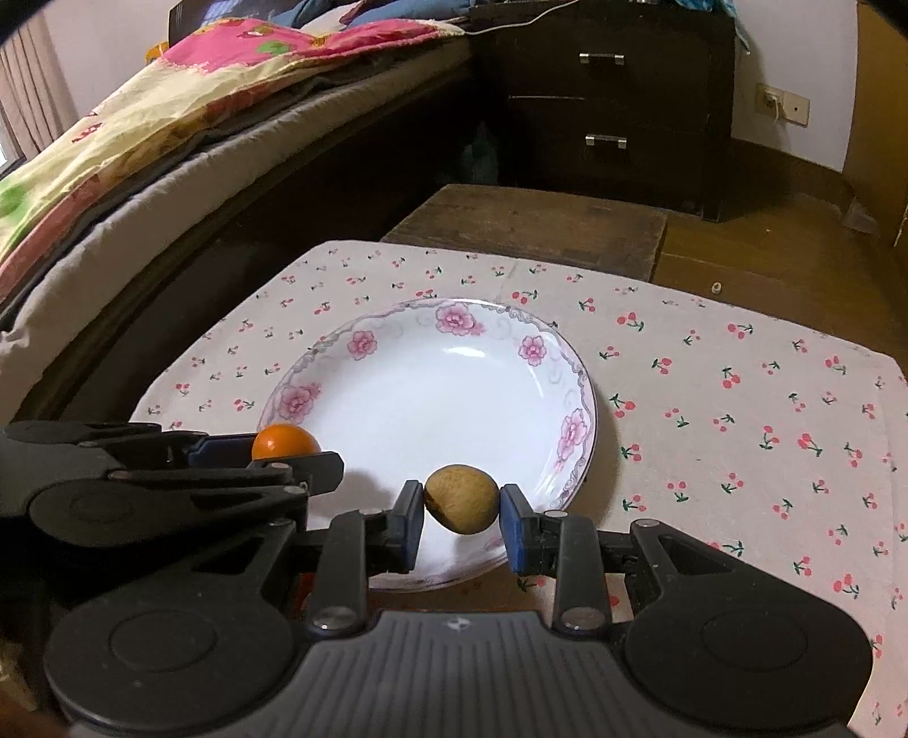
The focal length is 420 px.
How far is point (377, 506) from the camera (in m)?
0.214
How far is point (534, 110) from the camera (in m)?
0.776
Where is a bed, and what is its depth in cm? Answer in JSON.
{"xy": [142, 147], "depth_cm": 27.7}
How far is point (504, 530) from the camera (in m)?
0.122
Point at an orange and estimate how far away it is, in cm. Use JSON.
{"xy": [284, 443], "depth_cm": 17.8}
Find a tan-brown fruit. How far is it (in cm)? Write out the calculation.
Position in the image: (461, 498)
Edge pixels: (461, 464), (461, 535)
Size in pixels = 535 − 464 = 71 px
Physical size ≈ 2.4 cm
Depth = focal length × physical size ÷ size in pixels = 420 × 2.4 ÷ 71 = 14.2 cm
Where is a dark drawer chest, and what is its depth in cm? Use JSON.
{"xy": [613, 97], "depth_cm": 67.8}
